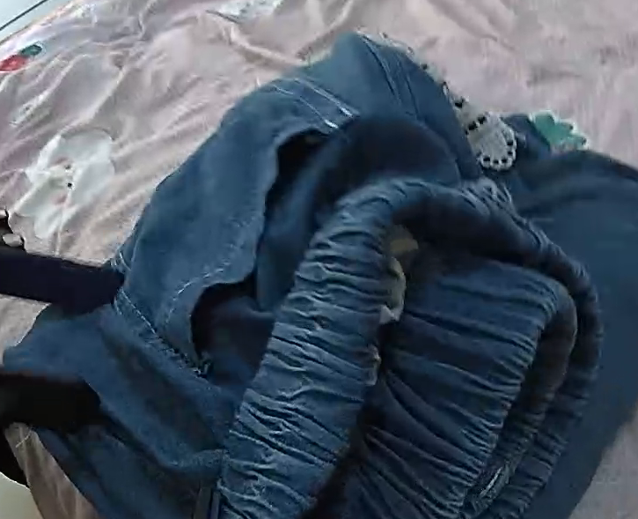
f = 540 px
In camera coordinates, the gathered elastic waistband at [443, 357] has a depth of 4.5 inches.
Comparing the spot at pixel [524, 178] and the spot at pixel [622, 322], the smaller distance from the camera belongs to the spot at pixel [622, 322].
In this image, the depth of the spot at pixel [329, 168] is roughly 5.6 inches.
The range from the camera to the spot at pixel [371, 29] is 14.3 inches.
Judging by eye, the spot at pixel [235, 395] is 5.0 inches from the camera.
Of the spot at pixel [305, 194] and the spot at pixel [219, 213], the one nearer the lens is the spot at pixel [305, 194].
The actual distance between the spot at pixel [219, 213] and the spot at pixel [622, 322] is close to 5.1 inches.
